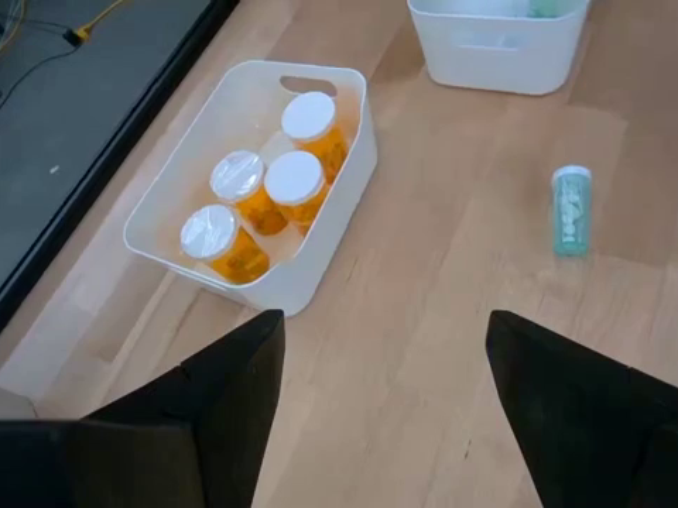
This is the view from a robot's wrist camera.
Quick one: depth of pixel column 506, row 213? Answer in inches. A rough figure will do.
14 inches
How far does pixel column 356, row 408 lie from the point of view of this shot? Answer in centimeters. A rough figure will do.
32 centimeters
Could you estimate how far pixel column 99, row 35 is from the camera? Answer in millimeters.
2461 millimeters
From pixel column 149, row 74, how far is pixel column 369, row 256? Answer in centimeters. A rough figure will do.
218 centimeters
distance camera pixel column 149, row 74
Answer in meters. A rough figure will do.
2.16 meters
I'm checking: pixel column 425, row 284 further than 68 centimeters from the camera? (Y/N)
N
